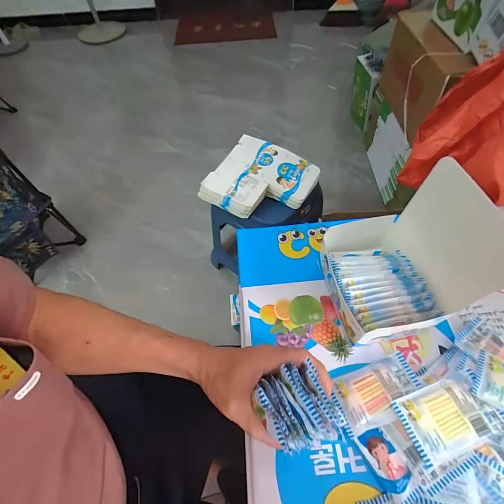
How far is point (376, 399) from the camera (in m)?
0.337
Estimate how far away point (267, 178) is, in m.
0.787
